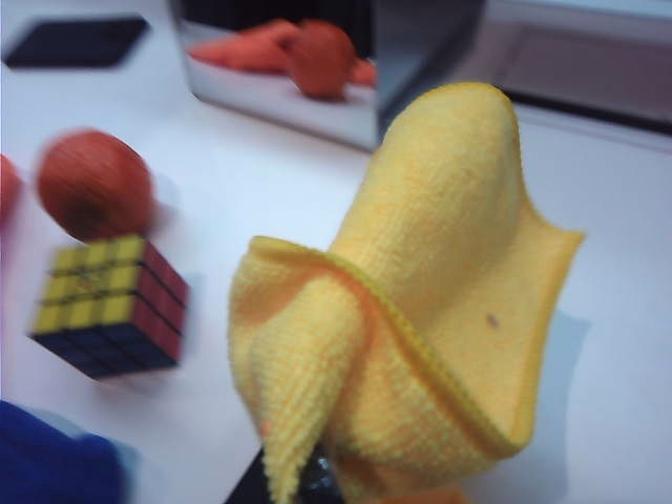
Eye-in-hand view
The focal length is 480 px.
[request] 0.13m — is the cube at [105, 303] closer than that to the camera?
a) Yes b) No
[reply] b) No
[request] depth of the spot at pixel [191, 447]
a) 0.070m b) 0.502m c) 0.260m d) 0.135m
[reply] c) 0.260m
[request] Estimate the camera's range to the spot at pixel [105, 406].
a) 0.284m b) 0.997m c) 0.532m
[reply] a) 0.284m
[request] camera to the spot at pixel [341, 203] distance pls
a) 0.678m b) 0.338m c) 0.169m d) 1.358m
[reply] b) 0.338m
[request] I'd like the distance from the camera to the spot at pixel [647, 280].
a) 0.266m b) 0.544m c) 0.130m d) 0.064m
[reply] a) 0.266m
